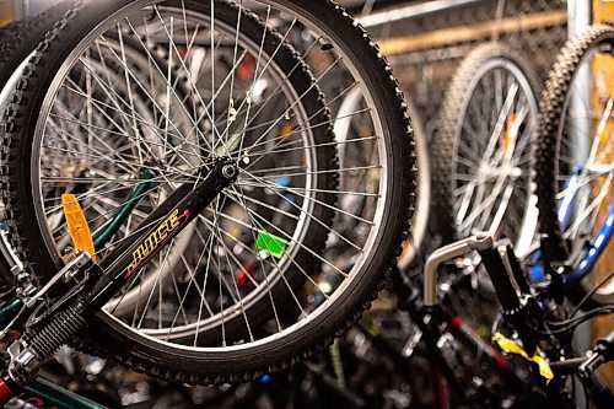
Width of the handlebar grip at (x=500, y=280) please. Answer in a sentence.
The true width of the handlebar grip at (x=500, y=280) is 0.03 m.

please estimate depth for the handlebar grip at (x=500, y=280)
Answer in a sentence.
The handlebar grip at (x=500, y=280) lies at roughly 1.87 m from the camera.

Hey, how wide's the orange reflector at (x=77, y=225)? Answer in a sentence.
The estimated width of the orange reflector at (x=77, y=225) is 0.03 m.

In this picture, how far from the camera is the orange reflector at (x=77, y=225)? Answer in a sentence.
The camera is separated from the orange reflector at (x=77, y=225) by 1.53 m.

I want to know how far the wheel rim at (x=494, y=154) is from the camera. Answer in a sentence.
The wheel rim at (x=494, y=154) has a depth from the camera of 2.85 m.

